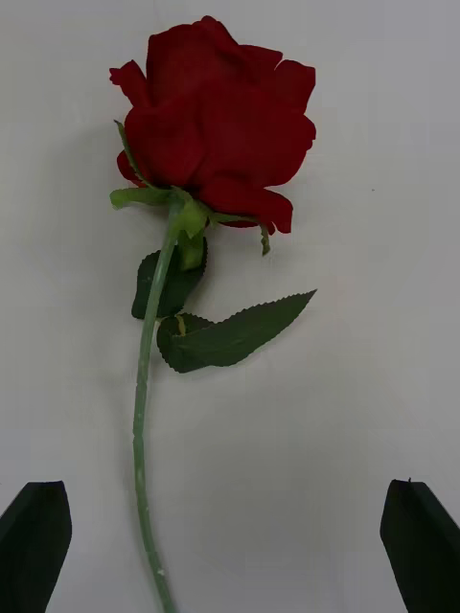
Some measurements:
- Report the depth value at the spot at (x=63, y=107). Report lengths in mm.
- ~179 millimetres.
- distance from the spot at (x=63, y=107) to the spot at (x=158, y=184) in mm?
- ~74 millimetres.
- From where the camera is, is the spot at (x=90, y=332) the more distant one compared to the spot at (x=271, y=101)? Reply YES or NO.
- YES.
- Between the spot at (x=36, y=23) and the spot at (x=90, y=332), what's the distance in mm?
- ~148 millimetres.
- The spot at (x=241, y=72) is how far from the spot at (x=271, y=101) in mm?
- ~14 millimetres.
- What's the camera depth reading for the spot at (x=101, y=208) in mm?
- ~187 millimetres.
- how about the spot at (x=241, y=72), is it farther than 200 millimetres from the camera
Reply YES or NO.
- NO.
- Let me know the depth of the spot at (x=158, y=184). Report lengths in mm.
- ~152 millimetres.
